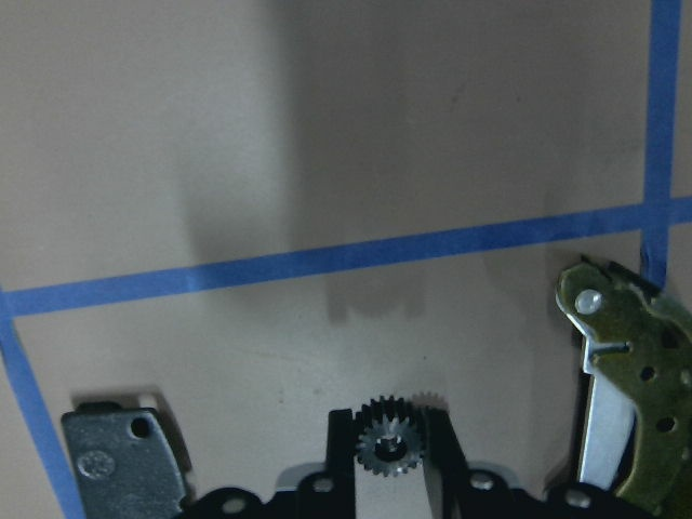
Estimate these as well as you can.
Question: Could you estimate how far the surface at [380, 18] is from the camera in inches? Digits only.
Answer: 6.2

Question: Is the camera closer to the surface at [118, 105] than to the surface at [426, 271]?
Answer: yes

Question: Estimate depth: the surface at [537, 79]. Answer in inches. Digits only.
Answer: 6.5

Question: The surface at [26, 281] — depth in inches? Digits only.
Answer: 7.0

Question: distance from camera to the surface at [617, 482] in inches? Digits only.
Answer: 8.1

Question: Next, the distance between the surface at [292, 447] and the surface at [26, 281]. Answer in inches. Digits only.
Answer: 4.7

